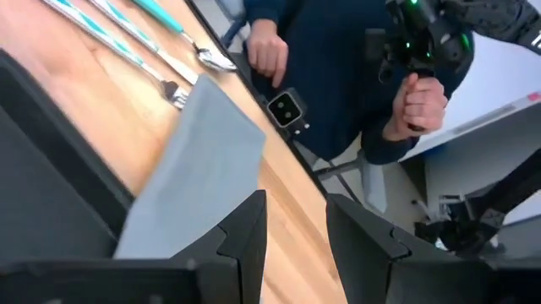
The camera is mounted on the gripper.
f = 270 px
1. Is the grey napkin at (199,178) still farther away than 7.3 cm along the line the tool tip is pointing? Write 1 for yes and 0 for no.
1
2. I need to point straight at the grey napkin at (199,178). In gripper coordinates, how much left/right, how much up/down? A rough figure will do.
Move 9 cm to the left and 7 cm down.
